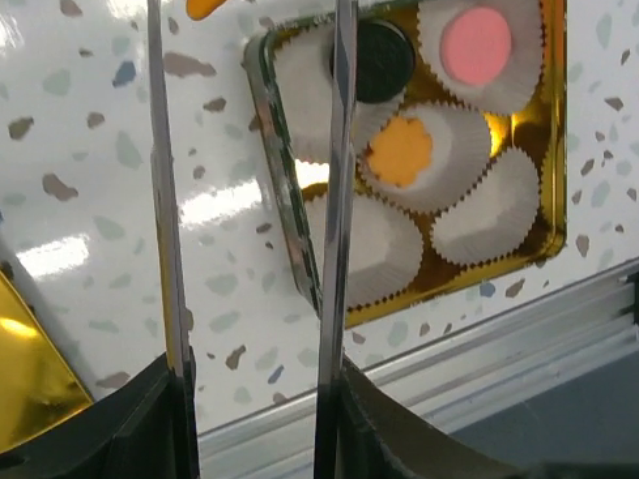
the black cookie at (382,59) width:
1.2 inches
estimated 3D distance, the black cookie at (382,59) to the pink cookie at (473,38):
2.9 inches
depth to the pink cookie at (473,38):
12.1 inches
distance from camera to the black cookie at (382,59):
10.9 inches
